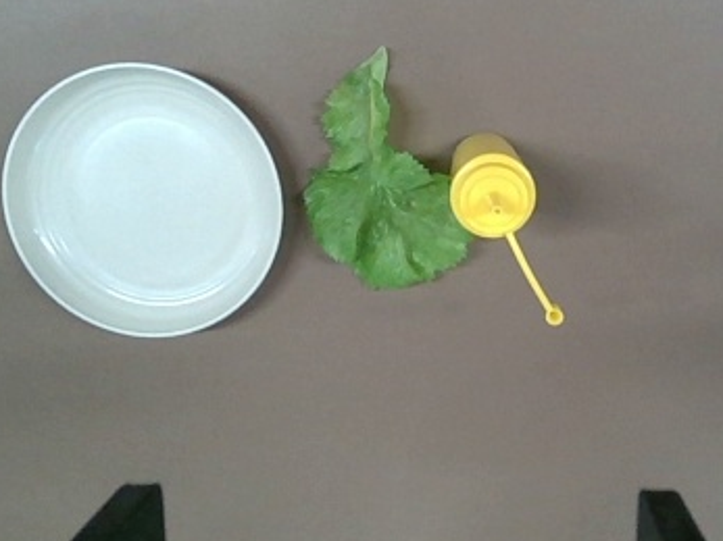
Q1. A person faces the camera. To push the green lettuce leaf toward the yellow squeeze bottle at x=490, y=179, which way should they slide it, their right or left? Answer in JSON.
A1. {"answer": "left"}

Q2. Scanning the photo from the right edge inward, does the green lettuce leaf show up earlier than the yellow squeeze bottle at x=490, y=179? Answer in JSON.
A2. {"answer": "no"}

